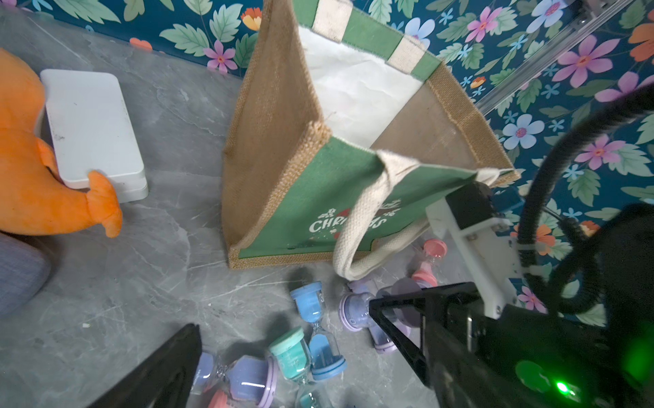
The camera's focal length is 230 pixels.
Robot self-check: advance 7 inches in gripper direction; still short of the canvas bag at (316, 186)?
No
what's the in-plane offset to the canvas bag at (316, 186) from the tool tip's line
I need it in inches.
Right 0.0 inches, up 1.1 inches
